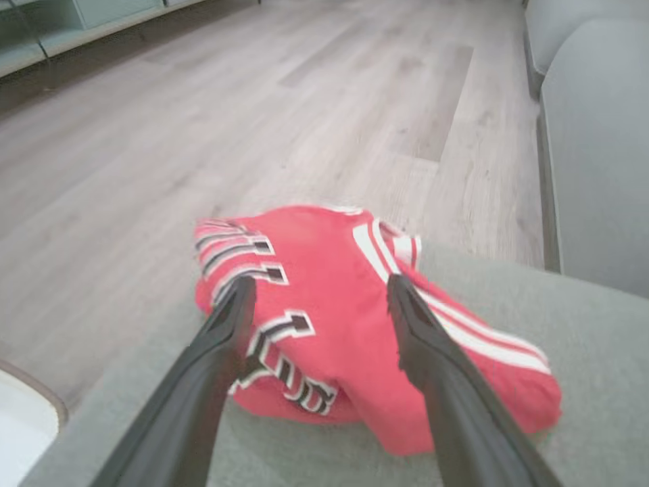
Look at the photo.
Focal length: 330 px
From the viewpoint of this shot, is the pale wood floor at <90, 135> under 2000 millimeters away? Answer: yes
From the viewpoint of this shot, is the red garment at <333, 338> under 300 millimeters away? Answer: yes
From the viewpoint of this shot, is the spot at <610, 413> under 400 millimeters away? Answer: yes
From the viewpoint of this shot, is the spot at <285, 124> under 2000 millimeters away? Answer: yes
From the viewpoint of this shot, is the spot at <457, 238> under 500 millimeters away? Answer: no
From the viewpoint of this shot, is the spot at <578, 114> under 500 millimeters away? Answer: no
